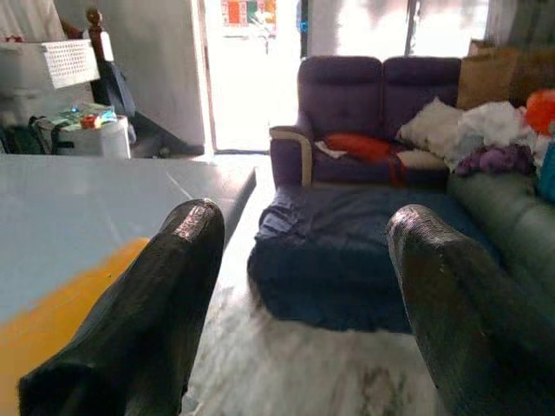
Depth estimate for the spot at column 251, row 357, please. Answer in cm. 104.5 cm.
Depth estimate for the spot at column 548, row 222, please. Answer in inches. 35.7 in.
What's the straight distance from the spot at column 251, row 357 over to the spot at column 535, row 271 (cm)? 82.0 cm.
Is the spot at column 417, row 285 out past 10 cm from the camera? No.
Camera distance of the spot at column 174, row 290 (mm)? 64 mm.
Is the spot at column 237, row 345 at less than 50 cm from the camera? No.
